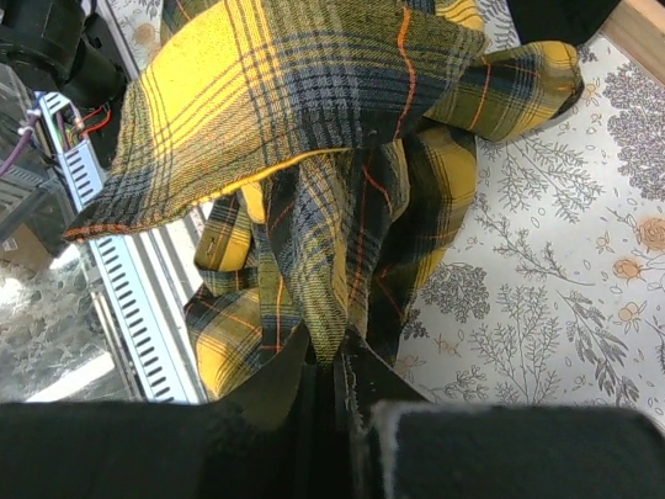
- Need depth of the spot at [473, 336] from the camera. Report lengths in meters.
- 0.423 meters
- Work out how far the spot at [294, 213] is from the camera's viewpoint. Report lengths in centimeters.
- 11.3 centimeters
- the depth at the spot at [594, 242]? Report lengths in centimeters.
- 41.7 centimeters
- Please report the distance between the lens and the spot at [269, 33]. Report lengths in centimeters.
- 10.9 centimeters
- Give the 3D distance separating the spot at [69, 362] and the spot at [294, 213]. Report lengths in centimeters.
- 49.2 centimeters
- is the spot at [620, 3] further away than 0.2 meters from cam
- yes
